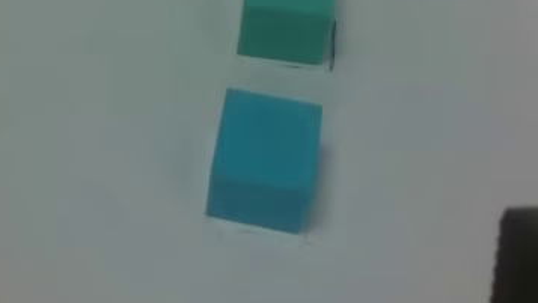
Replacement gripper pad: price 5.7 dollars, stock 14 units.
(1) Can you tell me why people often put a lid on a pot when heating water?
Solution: A lid keeps the heat in, so the water warms up faster.
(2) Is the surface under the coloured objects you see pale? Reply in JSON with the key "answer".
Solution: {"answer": "yes"}
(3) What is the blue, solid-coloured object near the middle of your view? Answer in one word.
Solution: Cube
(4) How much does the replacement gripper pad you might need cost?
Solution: The replacement gripper pad costs 5.7 dollars.
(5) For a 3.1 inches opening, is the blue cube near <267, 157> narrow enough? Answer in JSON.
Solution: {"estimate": true}
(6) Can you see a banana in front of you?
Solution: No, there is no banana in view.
